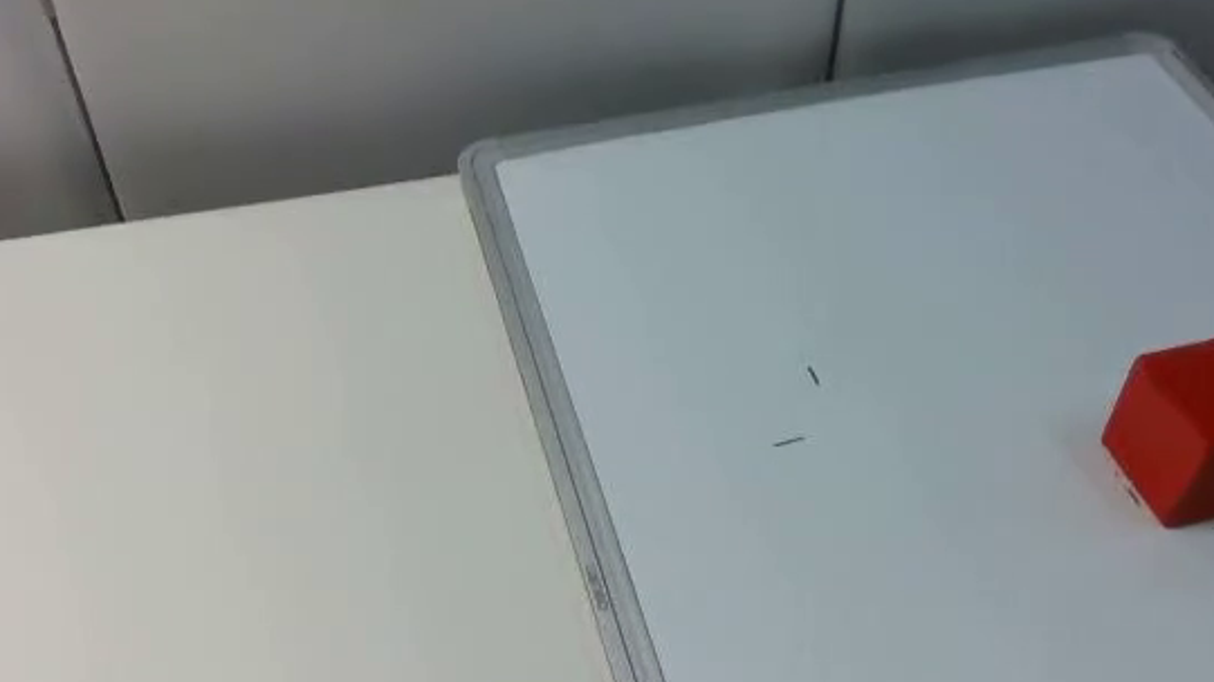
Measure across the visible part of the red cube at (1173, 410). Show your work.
Real span ~ 6.9 cm
Endpoints: (1173, 346), (1173, 526)
Apparent span = 526 - 346 = 180 px
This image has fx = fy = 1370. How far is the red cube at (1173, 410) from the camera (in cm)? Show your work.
Distance from the camera = focal length * real span / apparent span = 1370 * 6.9 / 180 = 52.5 cm
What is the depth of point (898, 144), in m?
0.701
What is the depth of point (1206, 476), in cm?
51.3
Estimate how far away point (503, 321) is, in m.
0.637
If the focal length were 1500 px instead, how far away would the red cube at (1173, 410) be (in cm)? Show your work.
Distance from the camera = focal length * real span / apparent span = 1500 * 6.9 / 180 = 57.5 cm
